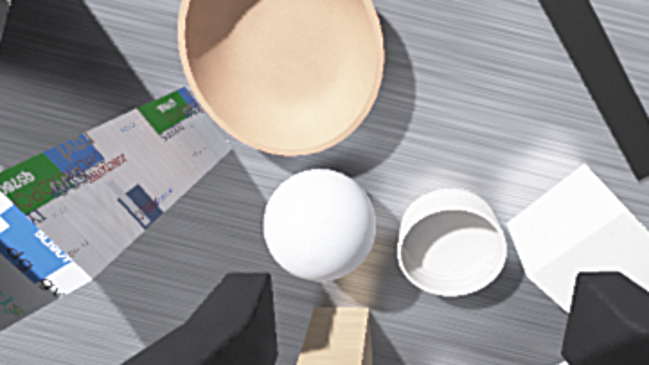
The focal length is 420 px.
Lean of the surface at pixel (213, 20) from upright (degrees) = 46
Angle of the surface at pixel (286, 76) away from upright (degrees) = 90
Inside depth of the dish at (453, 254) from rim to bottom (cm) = 1.9
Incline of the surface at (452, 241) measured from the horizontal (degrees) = 0
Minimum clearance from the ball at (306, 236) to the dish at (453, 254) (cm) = 1.4
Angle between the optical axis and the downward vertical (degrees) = 27
